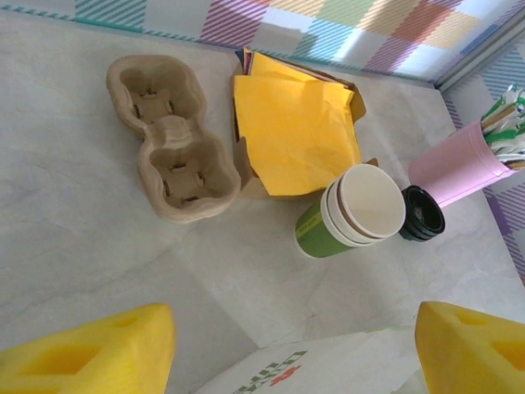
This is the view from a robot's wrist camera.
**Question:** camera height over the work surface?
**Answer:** about 0.43 metres

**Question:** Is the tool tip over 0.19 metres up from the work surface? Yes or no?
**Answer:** yes

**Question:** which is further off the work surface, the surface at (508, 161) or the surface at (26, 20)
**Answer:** the surface at (508, 161)

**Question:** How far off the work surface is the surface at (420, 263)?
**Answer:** about 0.00 metres

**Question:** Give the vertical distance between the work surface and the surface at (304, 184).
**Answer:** about 0.07 metres

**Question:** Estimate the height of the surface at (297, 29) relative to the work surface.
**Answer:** about 0.05 metres

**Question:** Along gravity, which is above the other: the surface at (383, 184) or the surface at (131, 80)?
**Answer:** the surface at (383, 184)

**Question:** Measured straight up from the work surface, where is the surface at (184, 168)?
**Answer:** about 0.02 metres

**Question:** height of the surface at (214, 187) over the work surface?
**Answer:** about 0.03 metres

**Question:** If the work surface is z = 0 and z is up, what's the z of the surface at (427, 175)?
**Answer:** about 0.04 metres

